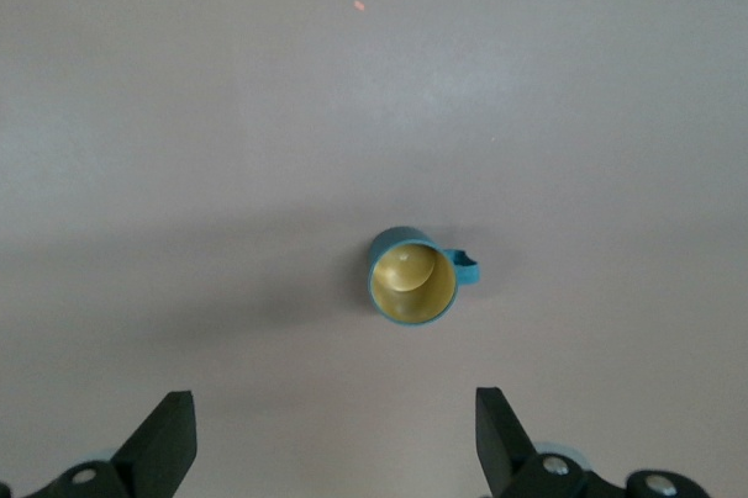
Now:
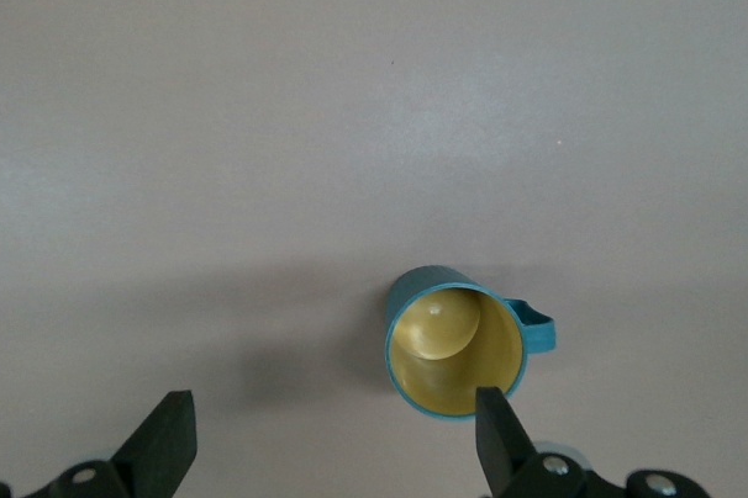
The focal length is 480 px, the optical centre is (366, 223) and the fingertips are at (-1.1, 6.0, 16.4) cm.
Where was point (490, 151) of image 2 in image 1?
[443, 144]
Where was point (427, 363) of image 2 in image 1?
[398, 293]
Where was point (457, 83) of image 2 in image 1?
[420, 96]
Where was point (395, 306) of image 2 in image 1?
[375, 254]
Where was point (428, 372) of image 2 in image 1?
[399, 299]
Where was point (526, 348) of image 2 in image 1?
[458, 281]
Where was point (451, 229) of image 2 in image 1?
[415, 200]
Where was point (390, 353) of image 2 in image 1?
[371, 286]
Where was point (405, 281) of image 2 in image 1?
[382, 237]
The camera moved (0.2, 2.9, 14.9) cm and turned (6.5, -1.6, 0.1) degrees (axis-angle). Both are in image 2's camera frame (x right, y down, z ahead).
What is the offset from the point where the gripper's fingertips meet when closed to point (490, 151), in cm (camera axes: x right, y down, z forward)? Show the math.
Match in image 1: (443, 144)
Lens distortion: small
Corrected for the turn = (443, 144) rotated by (-6.5, 1.6, -0.1) degrees = (456, 199)
Shift in y = 199 - 151 = 48 px
Pixels from centre = 199 - 223 = -24 px
Depth = (focal length * move down - pixels from centre * move ahead) / shift = (480 * 2.9 - (-24) * 14.9) / 48 = (1392 - (-357.6)) / 48 = 1749.6 / 48 = 36.4 cm
Right of the camera = (x - centre x) * depth / focal length = (490 - 366) * 36.4 / 480 = 9.4 cm
Down from the camera = (y - centre y) * depth / focal length = (151 - 223) * 36.4 / 480 = -5.5 cm
Offset = (right, down, depth) - fingertips = (9.4, -5.5, 36.4) - (-1.1, 6.0, 16.4) = (10.5, -11.5, 20.0) cm
Between the fingers? no
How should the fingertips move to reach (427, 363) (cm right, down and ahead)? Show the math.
Match in image 1: (398, 293)
Lens distortion: small, but the point shifts too little to triangulate reliably
Depth by eye ~ 36.0 cm
Right of the camera = (x - centre x) * depth / focal length = (427 - 366) * 36.0 / 480 = 4.6 cm
Down from the camera = (y - centre y) * depth / focal length = (363 - 223) * 36.0 / 480 = 10.5 cm
Offset = (right, down, depth) - fingertips = (4.6, 10.5, 36.0) - (-1.1, 6.0, 16.4) = (5.7, 4.5, 19.6) cm
Between the fingers? no
